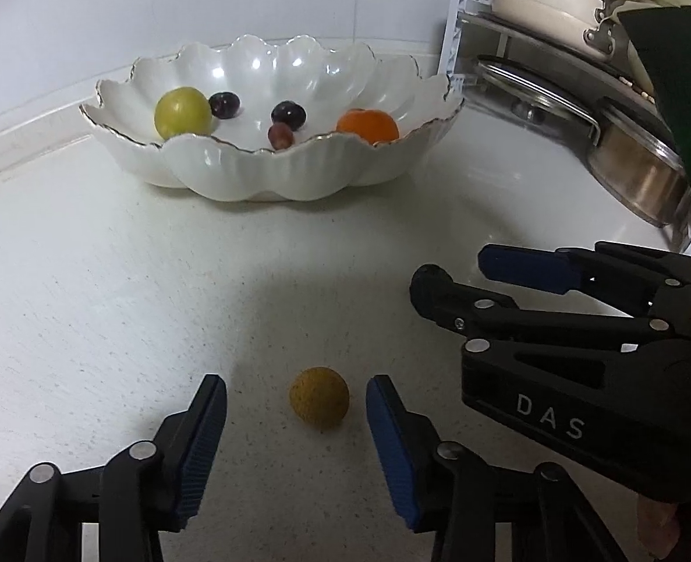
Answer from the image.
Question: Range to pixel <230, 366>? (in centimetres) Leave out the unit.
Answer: 14.5

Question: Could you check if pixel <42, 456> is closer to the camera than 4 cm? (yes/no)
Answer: no

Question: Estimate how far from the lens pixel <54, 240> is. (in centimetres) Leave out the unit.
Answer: 18.2

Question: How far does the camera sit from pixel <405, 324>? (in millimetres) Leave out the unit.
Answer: 173

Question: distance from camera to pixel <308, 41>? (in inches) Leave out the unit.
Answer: 12.9

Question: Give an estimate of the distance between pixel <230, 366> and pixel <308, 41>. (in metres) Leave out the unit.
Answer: 0.350

